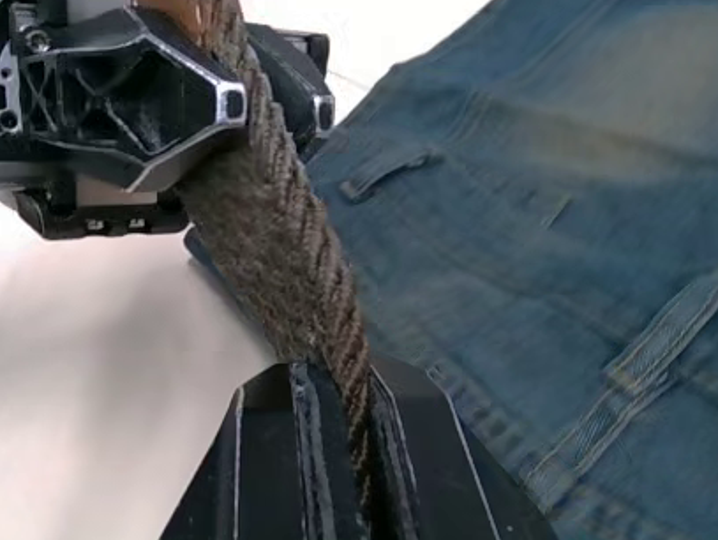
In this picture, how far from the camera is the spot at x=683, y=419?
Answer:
I'd estimate 9.4 inches.
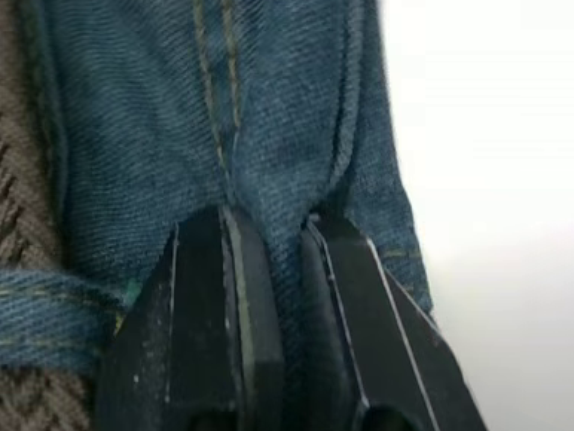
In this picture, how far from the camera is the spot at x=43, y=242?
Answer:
I'd estimate 3.3 inches.
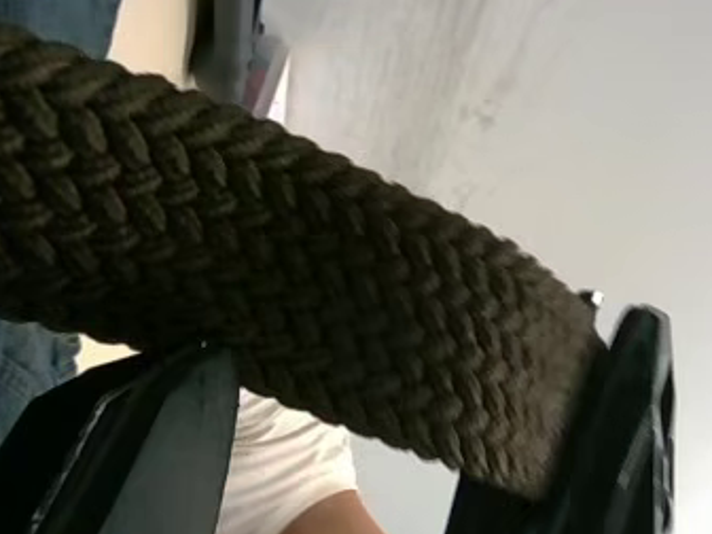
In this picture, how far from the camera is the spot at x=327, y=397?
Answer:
I'd estimate 3.9 inches.
